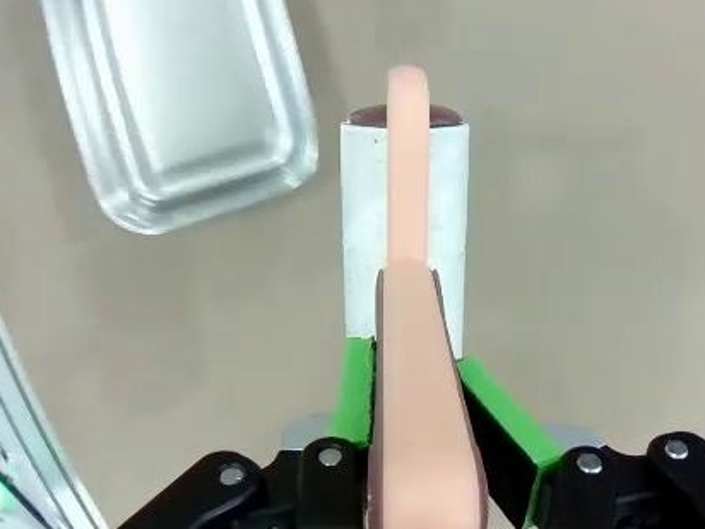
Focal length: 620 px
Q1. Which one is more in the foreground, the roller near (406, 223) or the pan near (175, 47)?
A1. roller

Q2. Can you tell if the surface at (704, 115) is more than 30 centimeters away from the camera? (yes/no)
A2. Yes.

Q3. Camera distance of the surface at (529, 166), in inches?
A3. 16.3

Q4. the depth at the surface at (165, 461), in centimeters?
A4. 42.9

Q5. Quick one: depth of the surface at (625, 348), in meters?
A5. 0.466

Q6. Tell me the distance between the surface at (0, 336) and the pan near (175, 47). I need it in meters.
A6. 0.352

